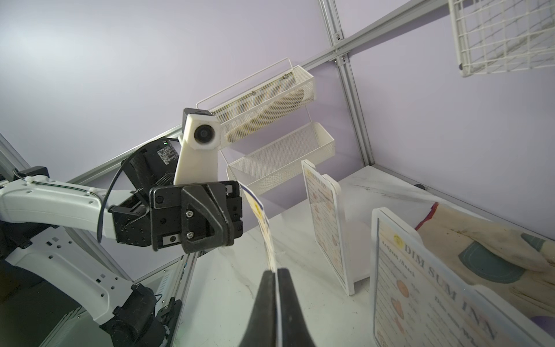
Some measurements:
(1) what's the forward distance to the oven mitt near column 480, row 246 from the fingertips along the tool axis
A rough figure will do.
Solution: 0.19 meters
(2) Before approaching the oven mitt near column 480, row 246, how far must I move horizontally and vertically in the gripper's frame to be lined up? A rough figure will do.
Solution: 0.36 meters to the right, then 0.17 meters down
